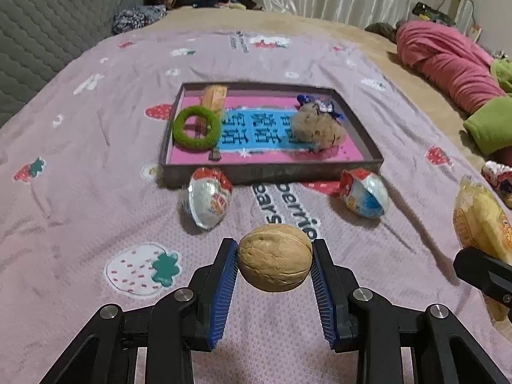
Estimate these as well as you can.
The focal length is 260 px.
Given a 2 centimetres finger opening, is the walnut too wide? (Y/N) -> Y
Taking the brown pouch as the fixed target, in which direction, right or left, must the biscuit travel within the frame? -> Right
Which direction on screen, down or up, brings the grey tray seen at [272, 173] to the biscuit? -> Up
